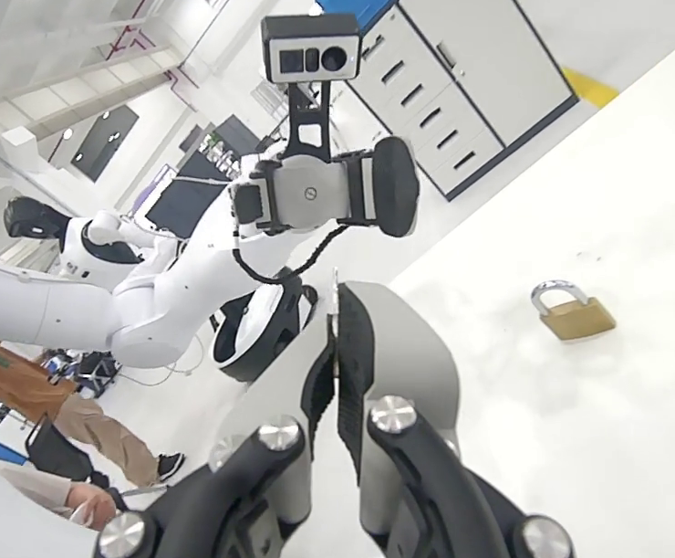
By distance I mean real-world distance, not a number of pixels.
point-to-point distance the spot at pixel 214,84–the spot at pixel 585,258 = 255.7 inches
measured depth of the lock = 13.1 inches
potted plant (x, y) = Not visible
